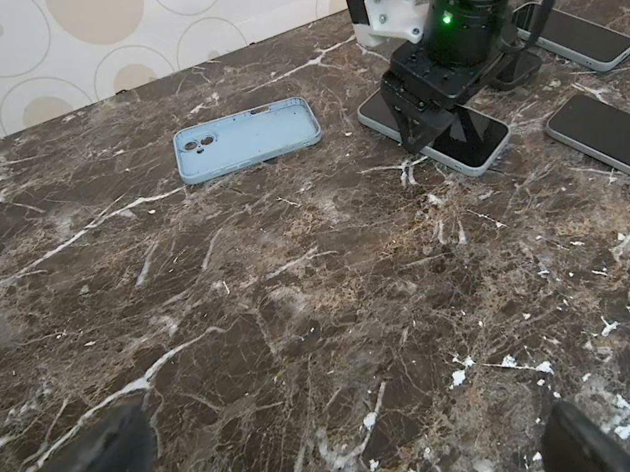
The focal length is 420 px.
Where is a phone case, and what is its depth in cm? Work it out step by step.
Pixel: (247, 137)
Endpoints: (177, 160), (314, 117)
Size in pixels = sqrt((314 - 177)**2 + (160 - 117)**2) = 144 px
Physical size ~ 15.1 cm
Distance = focal length * physical size / size in pixels = 420 * 15.1 / 144 = 44.0 cm
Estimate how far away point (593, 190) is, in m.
0.372
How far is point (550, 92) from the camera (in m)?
0.469
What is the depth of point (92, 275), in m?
0.355
